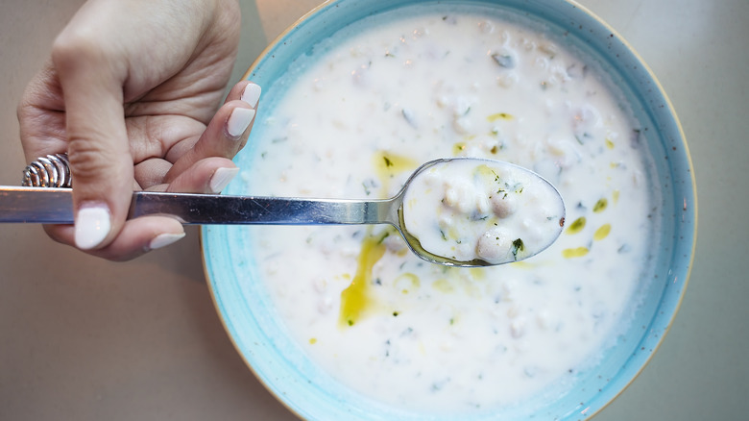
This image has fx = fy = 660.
Input: Camera-to-silver ring range?
Output: 267 millimeters
Input: Report the depth value at the point at column 517, row 230.
Output: 287 millimeters
Input: Estimate the camera's range to the point at column 728, row 309.
Output: 334 millimeters
Input: Estimate the distance from the camera to the point at column 6, row 338.
Output: 340 millimeters
Input: What's the range from the camera to the point at column 575, row 79?
Output: 302 millimeters
